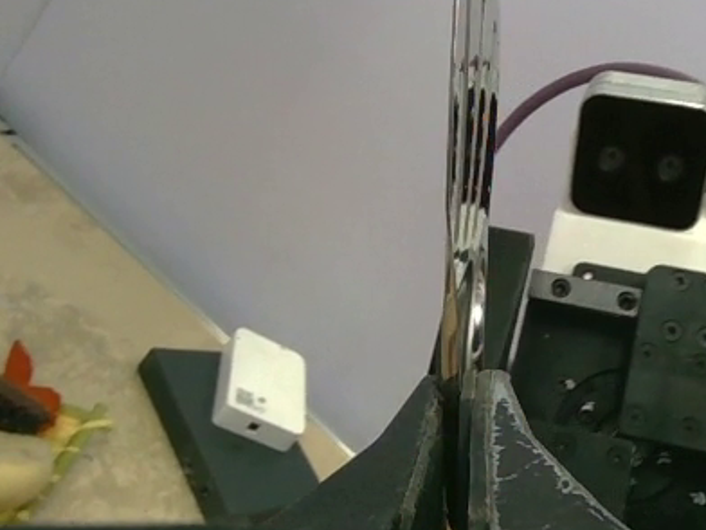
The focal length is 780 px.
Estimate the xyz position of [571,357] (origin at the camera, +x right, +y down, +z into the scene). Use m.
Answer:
(0.064, 0.027, 0.221)

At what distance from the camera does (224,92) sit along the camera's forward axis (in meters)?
0.784

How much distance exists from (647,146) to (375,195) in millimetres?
524

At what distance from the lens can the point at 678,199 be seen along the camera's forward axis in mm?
226

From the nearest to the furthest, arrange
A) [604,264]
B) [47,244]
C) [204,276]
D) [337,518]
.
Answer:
[337,518] < [604,264] < [47,244] < [204,276]

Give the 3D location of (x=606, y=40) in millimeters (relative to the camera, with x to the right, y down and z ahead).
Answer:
(214, -191, 630)

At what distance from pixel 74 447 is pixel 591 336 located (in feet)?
1.373

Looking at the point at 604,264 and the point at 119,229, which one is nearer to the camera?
the point at 604,264

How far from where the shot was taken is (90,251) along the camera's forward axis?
753 millimetres

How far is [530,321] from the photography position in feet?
0.753

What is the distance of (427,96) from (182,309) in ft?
0.989

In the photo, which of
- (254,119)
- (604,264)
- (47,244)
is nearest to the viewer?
(604,264)

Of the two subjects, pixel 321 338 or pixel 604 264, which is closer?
pixel 604 264

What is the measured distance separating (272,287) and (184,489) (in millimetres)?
252

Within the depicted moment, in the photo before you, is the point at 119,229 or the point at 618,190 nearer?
the point at 618,190

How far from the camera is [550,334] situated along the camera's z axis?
0.226 m

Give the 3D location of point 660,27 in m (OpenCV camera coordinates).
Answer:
(0.255, -0.199, 0.609)

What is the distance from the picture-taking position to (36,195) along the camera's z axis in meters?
0.769

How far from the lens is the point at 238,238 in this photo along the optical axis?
0.808 meters

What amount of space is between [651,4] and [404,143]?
25.0 cm

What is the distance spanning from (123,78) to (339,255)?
0.281 meters

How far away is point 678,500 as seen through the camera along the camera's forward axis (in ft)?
0.676

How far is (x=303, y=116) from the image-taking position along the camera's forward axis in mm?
755
